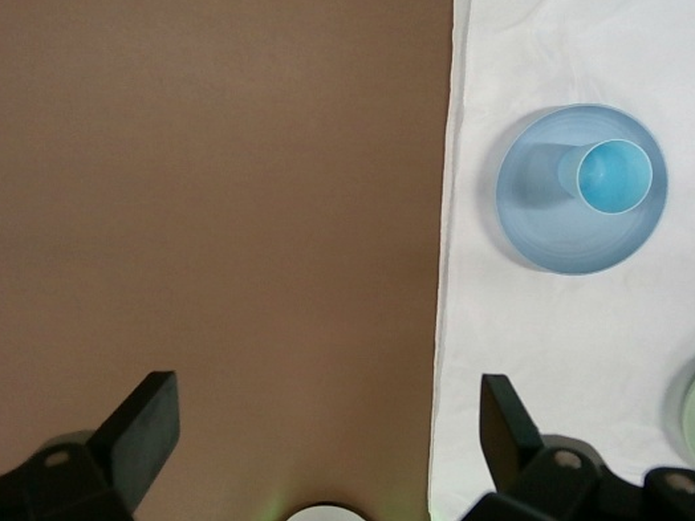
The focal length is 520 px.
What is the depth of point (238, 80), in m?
0.589
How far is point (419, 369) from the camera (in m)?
0.645
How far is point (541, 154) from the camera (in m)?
0.591
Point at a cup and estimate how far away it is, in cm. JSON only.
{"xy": [613, 176], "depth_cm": 55.3}
